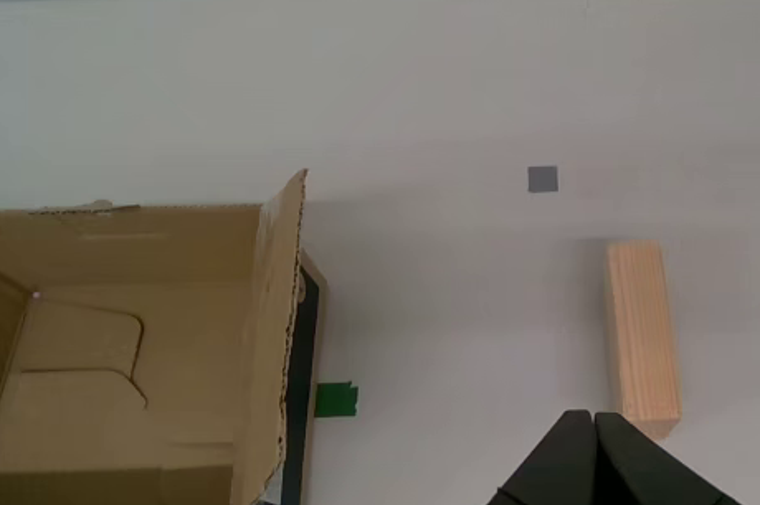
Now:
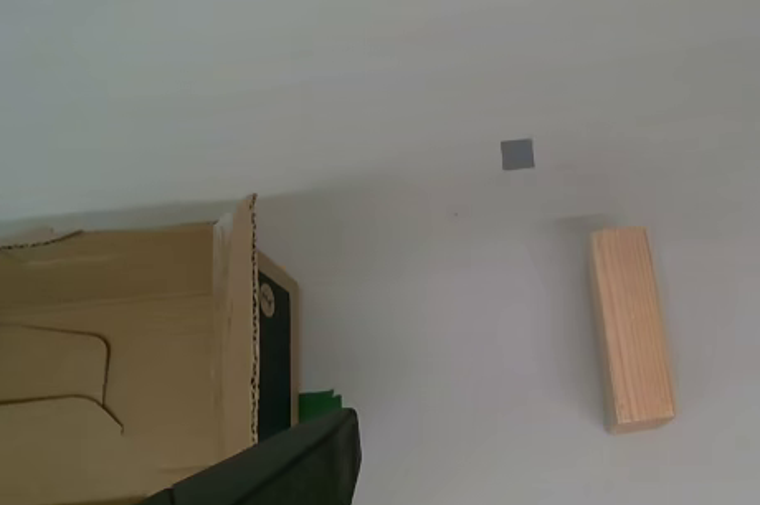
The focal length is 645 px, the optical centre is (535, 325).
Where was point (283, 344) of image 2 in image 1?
[308, 330]
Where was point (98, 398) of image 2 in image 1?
[127, 373]
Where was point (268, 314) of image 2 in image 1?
[300, 299]
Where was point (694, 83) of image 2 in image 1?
[709, 124]
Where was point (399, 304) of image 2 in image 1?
[420, 305]
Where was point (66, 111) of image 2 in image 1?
[131, 117]
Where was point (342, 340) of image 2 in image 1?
[364, 336]
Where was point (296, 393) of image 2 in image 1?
[315, 383]
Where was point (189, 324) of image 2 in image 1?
[221, 310]
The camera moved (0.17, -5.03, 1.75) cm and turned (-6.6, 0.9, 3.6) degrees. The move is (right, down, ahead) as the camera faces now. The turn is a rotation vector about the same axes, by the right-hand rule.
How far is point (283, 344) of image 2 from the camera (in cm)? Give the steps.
Same point in image 1: (308, 330)
Lens distortion: small
With the camera's turn undone = (308, 330) rotated by (6.6, -0.9, -3.6) degrees = (294, 270)
Disparity in y = 270 − 344 = -74 px
Pixels from centre = 270 − 325 = -55 px
Depth = (focal length × move down − pixels from centre × move ahead) / disparity = (645 × (-5.03) − (-55) × 1.75) / (-74) = (-3244.35 − (-96.25)) / (-74) = -3148.1 / (-74) = 42.5 cm
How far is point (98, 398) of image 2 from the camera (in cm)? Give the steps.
Same point in image 1: (127, 373)
Lens distortion: small
With the camera's turn undone = (127, 373) rotated by (6.6, -0.9, -3.6) degrees = (116, 325)
Disparity in y = 325 − 398 = -73 px
Pixels from centre = 325 − 325 = 0 px
Depth = (focal length × move down − pixels from centre × move ahead) / disparity = (645 × (-5.03) − 0 × 1.75) / (-73) = (-3244.35 − 0) / (-73) = -3244.35 / (-73) = 44.4 cm
